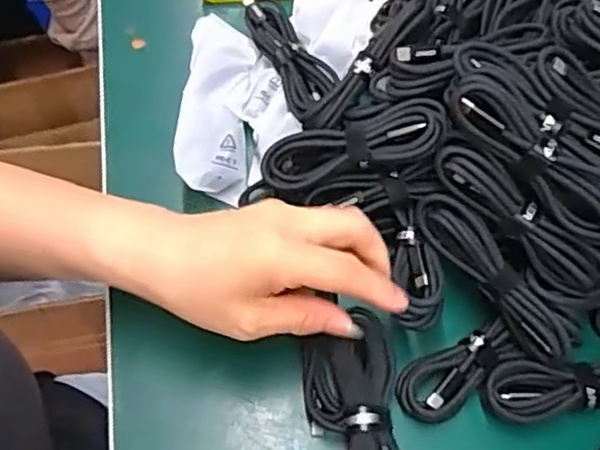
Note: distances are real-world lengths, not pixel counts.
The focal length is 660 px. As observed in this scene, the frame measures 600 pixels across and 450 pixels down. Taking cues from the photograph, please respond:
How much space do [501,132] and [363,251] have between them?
92mm

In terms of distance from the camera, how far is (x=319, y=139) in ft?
1.282

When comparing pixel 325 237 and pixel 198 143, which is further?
pixel 198 143

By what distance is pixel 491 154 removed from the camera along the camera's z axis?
1.123 feet

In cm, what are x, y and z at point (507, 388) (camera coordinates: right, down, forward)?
(11.8, 9.3, 37.1)

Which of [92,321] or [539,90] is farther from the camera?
[92,321]

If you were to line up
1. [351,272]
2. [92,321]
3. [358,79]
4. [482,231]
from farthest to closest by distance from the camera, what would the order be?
[92,321]
[358,79]
[482,231]
[351,272]

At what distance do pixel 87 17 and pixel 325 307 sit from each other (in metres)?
0.731

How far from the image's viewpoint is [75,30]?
934 millimetres

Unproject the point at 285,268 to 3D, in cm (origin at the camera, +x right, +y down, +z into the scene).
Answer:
(-0.7, 2.1, 31.3)

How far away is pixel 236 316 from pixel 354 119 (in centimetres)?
14.6

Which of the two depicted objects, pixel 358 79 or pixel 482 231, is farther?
pixel 358 79

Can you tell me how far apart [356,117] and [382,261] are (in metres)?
0.097

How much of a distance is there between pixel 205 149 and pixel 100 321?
504 millimetres

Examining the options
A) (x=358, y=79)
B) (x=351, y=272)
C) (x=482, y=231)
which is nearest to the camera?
(x=351, y=272)

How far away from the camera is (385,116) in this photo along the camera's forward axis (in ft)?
1.255

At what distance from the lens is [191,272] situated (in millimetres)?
324

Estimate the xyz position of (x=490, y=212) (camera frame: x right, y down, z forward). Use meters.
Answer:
(0.103, -0.006, 0.354)

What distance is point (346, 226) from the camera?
1.093 ft

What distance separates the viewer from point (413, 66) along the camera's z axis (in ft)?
1.249

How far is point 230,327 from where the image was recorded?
1.071 feet

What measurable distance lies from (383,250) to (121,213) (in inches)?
5.64

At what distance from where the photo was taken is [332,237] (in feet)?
1.078
